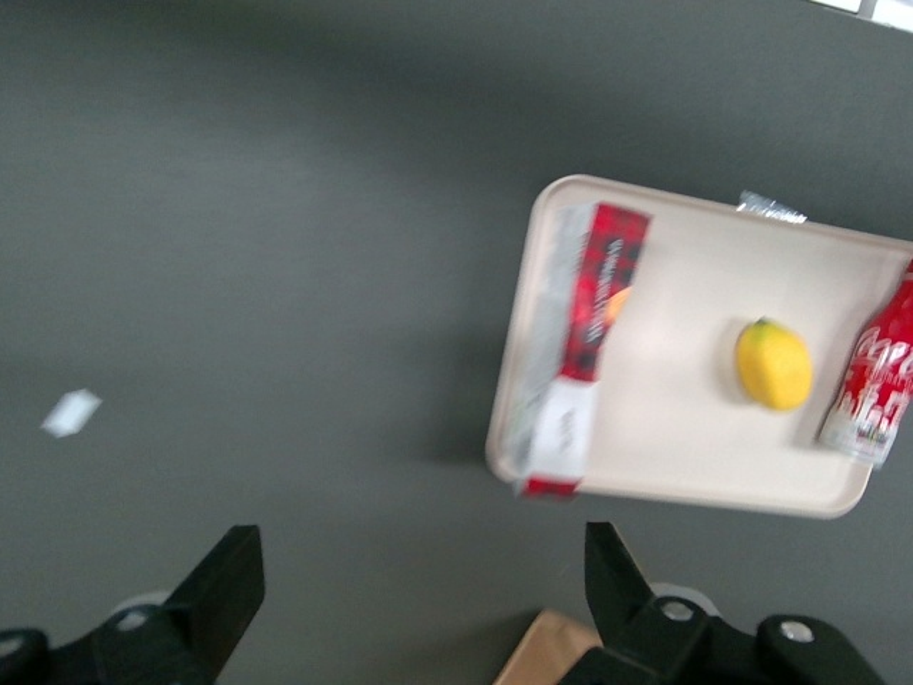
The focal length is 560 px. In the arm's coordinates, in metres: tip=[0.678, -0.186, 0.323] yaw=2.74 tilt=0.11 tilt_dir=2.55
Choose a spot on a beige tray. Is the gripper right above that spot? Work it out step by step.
Beige tray: pixel (679, 435)
Where the gripper would land: (403, 344)
Error right in the image ~ 0.252 m
Error up in the image ~ -0.095 m
Image right, in the arm's axes = (cos(yaw), sin(yaw)) = (cos(2.74), sin(2.74)) = (-0.920, 0.391)
Image up, in the arm's axes = (-sin(yaw), cos(yaw)) = (-0.391, -0.920)
Move = error right * image right + error up * image up = 0.252 * (-0.920, 0.391) + (-0.095) * (-0.391, -0.920) = (-0.195, 0.186) m
New position = tip + move = (0.678, -0.186) + (-0.195, 0.186) = (0.483, 0.000) m
Distance to move = sqrt((-0.195)**2 + 0.186**2) = 0.269 m
Lined up (within 0.02 m)? 0.269 >= 0.02, so no
